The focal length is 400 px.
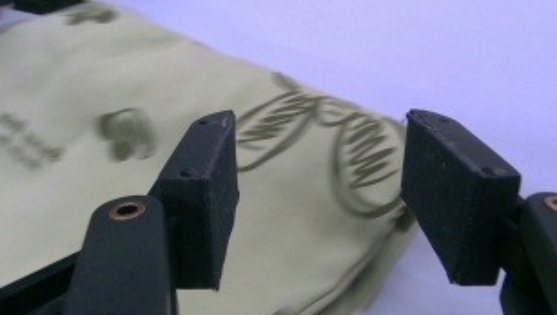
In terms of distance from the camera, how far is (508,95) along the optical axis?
0.170 m

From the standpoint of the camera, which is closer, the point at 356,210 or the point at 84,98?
the point at 356,210

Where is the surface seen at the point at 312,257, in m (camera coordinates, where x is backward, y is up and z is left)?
(-0.146, -0.037, -0.013)

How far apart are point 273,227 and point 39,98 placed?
14.0 centimetres

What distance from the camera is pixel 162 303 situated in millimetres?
53

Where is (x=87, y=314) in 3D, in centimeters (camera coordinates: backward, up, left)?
(-5.2, -2.0, 2.5)

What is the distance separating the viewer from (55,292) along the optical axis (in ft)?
0.223

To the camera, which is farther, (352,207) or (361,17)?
(361,17)

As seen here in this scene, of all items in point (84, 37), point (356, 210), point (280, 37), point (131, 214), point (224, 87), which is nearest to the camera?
point (131, 214)

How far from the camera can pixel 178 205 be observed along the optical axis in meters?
0.077

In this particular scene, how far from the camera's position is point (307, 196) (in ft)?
0.505

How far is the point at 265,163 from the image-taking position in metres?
0.162

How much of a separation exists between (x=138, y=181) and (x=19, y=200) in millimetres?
59

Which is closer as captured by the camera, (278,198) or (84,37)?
(278,198)

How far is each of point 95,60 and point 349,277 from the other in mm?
158

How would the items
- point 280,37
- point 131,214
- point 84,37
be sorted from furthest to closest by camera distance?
point 280,37
point 84,37
point 131,214

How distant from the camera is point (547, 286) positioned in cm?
6.0

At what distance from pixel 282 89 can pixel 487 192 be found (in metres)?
0.116

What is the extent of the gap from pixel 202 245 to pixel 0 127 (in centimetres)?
18.5

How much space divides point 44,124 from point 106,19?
0.061m

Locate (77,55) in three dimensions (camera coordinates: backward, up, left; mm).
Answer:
(-201, 52, 101)

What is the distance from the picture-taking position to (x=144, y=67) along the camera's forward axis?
0.189m

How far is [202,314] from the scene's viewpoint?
0.477 ft
